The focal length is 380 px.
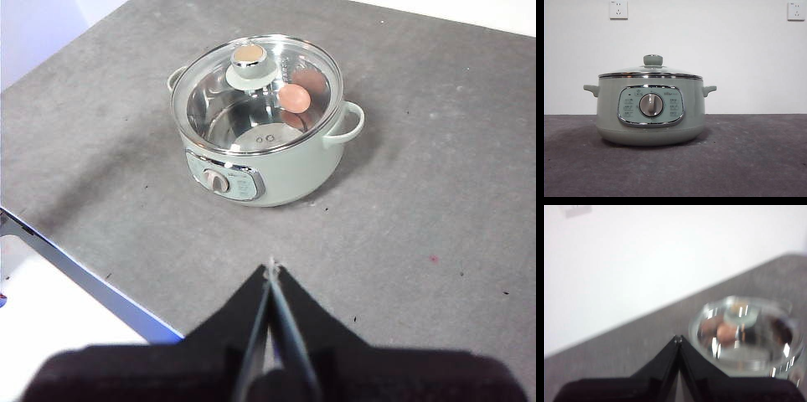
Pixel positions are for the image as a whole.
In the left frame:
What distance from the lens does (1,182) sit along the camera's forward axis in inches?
26.20

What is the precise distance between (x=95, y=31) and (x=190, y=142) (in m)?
0.60

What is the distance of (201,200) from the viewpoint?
1.945ft

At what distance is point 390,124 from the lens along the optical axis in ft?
2.06

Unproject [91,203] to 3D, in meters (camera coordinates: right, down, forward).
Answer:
(-0.297, 0.005, 0.615)

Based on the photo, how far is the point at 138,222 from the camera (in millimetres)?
583

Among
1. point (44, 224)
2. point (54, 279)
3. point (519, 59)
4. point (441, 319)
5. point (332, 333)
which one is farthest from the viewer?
point (519, 59)

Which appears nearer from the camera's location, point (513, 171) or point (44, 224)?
point (513, 171)

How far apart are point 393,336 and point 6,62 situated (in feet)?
3.05

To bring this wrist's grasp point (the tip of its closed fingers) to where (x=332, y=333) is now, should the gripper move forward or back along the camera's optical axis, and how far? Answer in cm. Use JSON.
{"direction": "back", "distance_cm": 4.9}

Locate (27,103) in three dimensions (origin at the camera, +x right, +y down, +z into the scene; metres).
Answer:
(-0.508, -0.199, 0.781)

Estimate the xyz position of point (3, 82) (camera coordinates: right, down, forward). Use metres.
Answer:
(-0.593, -0.257, 0.826)

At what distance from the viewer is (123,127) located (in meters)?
0.71

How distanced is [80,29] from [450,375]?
1.08 m

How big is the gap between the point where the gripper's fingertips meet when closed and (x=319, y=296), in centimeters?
36.9

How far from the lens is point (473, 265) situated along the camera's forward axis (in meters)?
0.48

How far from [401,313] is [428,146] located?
0.27m

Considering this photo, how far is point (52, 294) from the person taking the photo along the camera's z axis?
0.53 m

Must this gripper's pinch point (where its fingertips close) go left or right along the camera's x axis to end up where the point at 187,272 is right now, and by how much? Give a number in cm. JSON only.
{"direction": "left", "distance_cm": 12.2}

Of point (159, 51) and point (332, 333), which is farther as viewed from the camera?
point (159, 51)

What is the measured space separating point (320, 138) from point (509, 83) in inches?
15.71

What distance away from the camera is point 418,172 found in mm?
569

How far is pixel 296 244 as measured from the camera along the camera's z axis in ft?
1.74

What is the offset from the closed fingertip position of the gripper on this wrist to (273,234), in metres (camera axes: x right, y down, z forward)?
(-0.002, 0.025, 0.409)

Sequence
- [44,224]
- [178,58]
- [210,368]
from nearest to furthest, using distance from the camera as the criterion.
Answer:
[210,368] < [44,224] < [178,58]

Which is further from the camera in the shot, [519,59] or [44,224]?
[519,59]

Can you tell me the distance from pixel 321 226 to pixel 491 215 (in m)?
0.23
